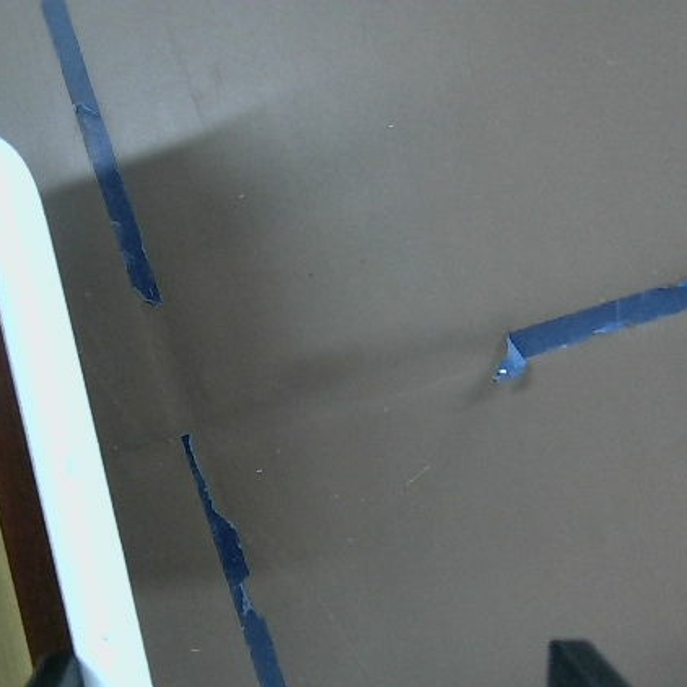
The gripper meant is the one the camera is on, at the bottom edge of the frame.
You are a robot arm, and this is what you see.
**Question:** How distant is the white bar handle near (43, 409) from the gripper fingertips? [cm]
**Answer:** Around 7.9 centimetres

